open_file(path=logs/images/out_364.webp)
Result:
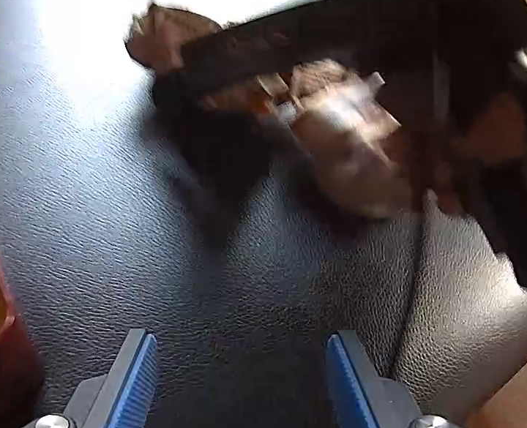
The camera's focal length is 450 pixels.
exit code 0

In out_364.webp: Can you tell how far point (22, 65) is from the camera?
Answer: around 27.1 cm
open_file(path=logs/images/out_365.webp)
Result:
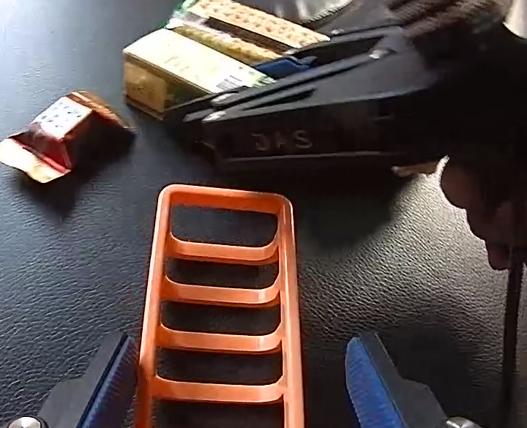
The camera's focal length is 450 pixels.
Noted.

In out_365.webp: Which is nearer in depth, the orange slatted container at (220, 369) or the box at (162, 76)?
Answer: the orange slatted container
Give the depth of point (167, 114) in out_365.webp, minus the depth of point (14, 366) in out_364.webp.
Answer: 8.0 cm
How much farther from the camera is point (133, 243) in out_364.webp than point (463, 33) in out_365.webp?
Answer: 11.5 cm
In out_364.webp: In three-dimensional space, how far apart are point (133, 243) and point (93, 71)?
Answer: around 14.1 cm
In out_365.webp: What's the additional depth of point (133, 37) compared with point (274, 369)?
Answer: around 9.8 cm
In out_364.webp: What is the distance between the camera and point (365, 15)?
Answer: around 14.3 cm
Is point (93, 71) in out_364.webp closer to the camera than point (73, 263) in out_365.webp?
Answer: no
